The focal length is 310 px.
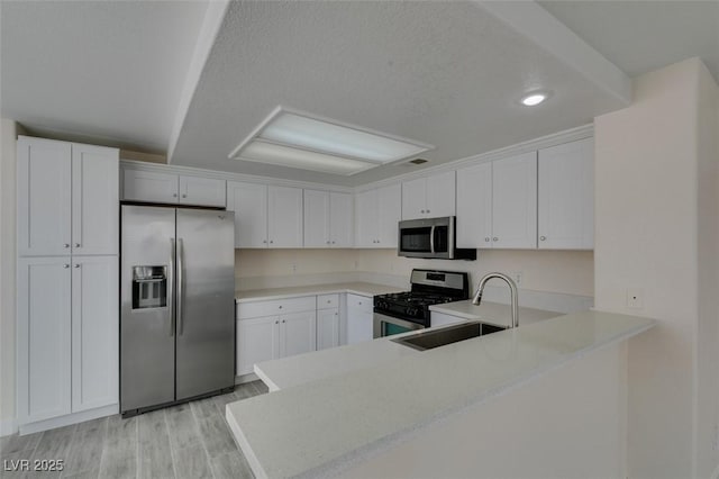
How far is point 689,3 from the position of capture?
125 cm

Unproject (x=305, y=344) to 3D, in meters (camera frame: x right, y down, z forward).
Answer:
(-0.63, 1.22, 3.65)

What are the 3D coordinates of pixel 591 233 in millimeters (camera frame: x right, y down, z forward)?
(1573, -42, 2127)

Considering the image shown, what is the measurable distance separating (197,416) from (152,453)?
51cm

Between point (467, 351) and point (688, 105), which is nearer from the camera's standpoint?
point (467, 351)

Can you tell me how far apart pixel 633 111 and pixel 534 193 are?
77 centimetres

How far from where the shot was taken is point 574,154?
2219 millimetres

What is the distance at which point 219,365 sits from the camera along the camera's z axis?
122 inches

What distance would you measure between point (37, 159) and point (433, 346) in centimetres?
328

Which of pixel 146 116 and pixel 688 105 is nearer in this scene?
pixel 688 105

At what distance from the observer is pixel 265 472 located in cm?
60

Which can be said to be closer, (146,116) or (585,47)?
(585,47)

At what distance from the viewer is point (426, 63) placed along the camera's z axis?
137 centimetres

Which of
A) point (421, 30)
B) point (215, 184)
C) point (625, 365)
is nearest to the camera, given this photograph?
point (421, 30)

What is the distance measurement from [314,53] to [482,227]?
210 centimetres

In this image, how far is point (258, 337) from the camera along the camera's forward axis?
339 centimetres

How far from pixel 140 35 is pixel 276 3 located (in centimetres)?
89

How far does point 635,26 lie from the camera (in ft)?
4.50

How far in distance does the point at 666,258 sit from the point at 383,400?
6.05 feet

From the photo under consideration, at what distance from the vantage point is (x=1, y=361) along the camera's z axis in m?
2.41

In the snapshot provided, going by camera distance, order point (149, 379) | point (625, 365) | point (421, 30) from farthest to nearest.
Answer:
1. point (149, 379)
2. point (625, 365)
3. point (421, 30)

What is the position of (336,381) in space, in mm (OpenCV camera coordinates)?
(-73, 453, 999)

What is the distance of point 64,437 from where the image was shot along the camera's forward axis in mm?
2422
